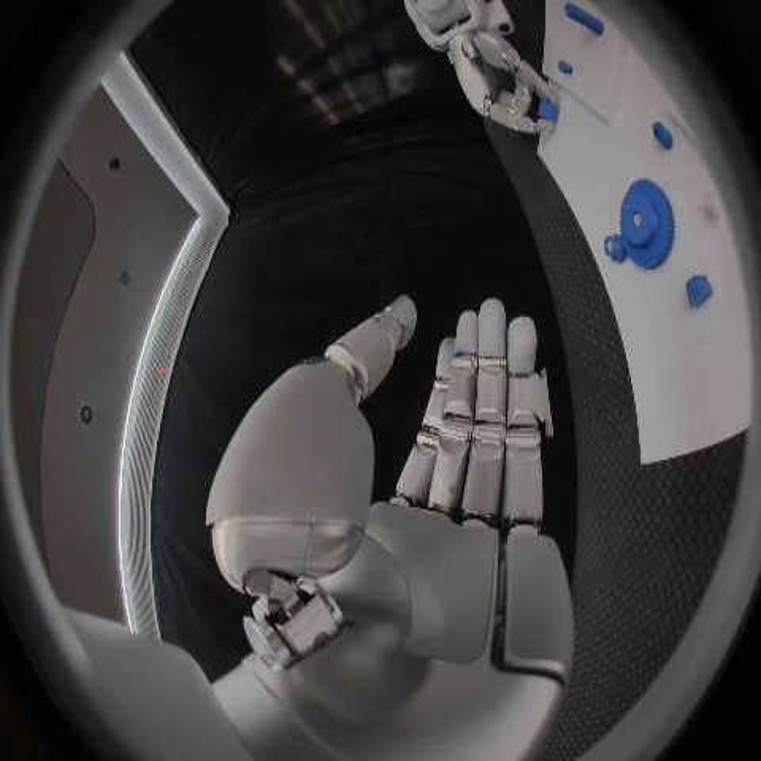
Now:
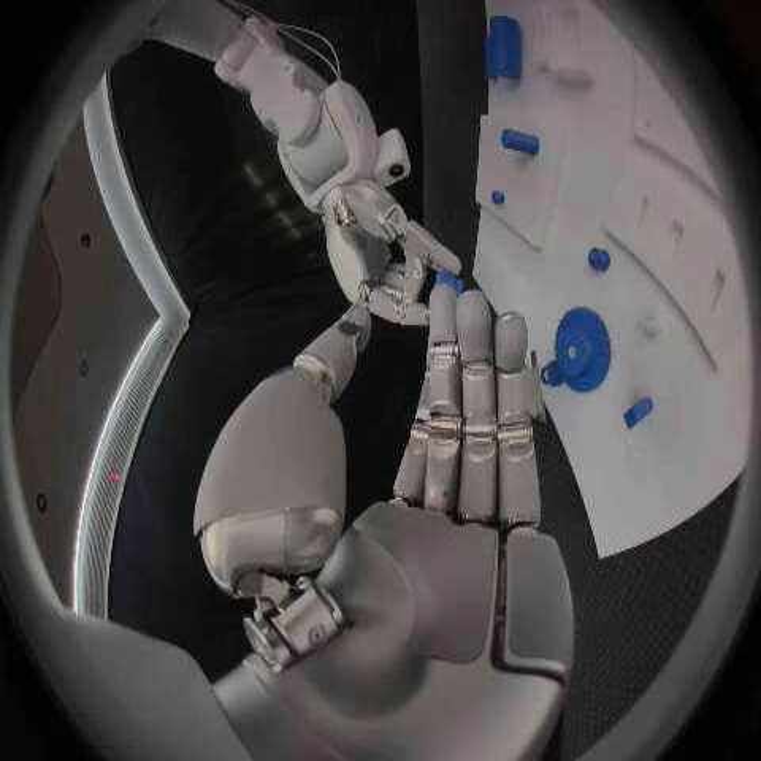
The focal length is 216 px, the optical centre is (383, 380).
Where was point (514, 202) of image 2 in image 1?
[581, 73]
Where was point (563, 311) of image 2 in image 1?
[629, 182]
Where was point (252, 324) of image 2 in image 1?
[293, 213]
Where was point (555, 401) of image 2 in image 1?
[618, 278]
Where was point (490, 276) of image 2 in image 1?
[554, 151]
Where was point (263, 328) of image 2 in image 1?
[305, 216]
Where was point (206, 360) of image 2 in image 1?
[247, 253]
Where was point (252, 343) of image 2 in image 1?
[294, 230]
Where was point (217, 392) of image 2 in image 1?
[259, 280]
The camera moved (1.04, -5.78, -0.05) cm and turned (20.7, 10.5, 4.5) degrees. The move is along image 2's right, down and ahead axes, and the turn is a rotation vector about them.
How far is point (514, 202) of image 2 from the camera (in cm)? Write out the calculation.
Same point in image 1: (581, 73)
Lens distortion: too large to triangulate
Estimated depth ≈ 19.2 cm
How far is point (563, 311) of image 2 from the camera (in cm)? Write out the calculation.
Same point in image 1: (629, 182)
Lens distortion: too large to triangulate
Estimated depth ≈ 16.8 cm
